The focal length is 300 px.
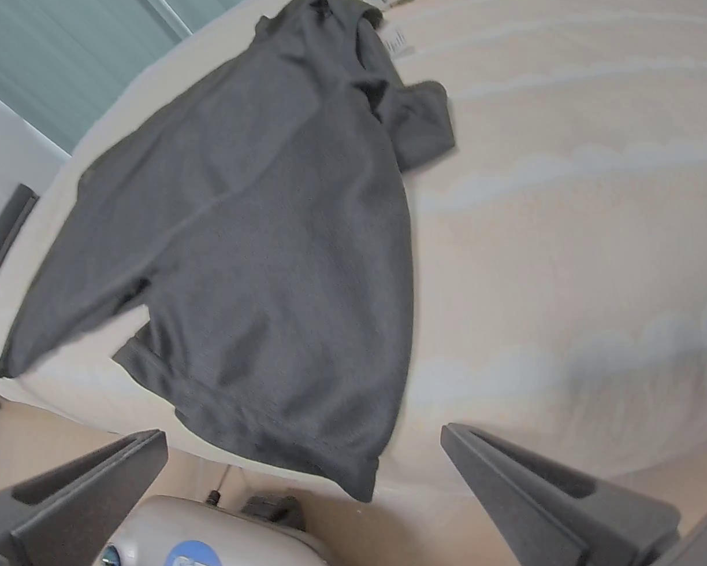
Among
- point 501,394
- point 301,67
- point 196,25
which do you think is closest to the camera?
point 501,394

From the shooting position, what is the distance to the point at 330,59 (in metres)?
0.217

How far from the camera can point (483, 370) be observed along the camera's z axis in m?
0.099

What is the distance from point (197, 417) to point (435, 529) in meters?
0.469

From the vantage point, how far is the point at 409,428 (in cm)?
10.3

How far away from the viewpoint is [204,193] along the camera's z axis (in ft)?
0.657

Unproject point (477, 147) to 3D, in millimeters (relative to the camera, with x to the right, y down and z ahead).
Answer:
(62, -64, 137)

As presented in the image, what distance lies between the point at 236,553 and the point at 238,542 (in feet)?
0.043

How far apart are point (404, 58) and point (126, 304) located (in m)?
0.281

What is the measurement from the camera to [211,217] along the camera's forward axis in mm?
164

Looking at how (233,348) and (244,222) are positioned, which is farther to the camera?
(244,222)

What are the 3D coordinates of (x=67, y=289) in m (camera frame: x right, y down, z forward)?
(-0.306, 0.008, 0.232)

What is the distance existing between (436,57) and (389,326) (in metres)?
0.200

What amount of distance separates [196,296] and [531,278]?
154 millimetres

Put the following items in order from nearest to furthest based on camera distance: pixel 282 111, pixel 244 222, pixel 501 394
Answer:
1. pixel 501 394
2. pixel 244 222
3. pixel 282 111

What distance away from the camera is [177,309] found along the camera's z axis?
0.147 metres

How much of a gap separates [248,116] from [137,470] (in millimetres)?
269

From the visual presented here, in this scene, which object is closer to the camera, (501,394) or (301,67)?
(501,394)

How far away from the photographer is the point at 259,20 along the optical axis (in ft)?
1.135

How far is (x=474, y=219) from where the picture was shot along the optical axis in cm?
12.2

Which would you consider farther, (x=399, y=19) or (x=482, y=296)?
(x=399, y=19)

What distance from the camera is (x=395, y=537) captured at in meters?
0.395

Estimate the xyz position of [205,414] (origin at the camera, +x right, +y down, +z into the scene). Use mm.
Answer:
(-66, 61, 120)
